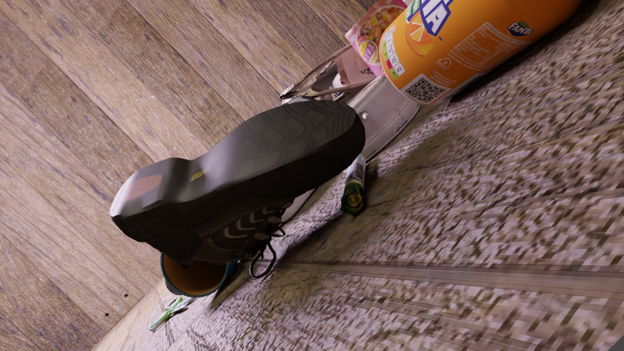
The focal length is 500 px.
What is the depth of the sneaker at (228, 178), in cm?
45.5
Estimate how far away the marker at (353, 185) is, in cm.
41.5
